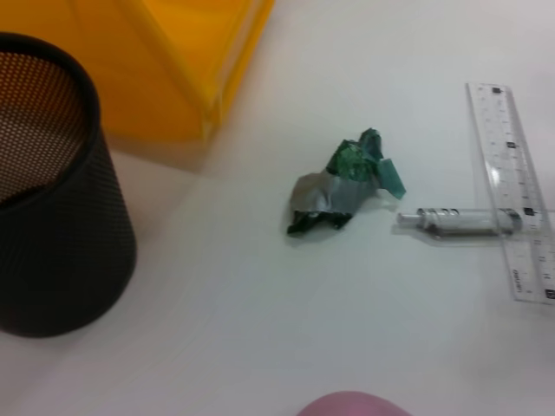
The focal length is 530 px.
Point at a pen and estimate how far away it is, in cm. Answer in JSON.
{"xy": [459, 221], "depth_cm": 28.0}
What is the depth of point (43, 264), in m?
0.189
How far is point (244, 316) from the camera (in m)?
0.251
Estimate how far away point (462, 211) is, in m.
0.283
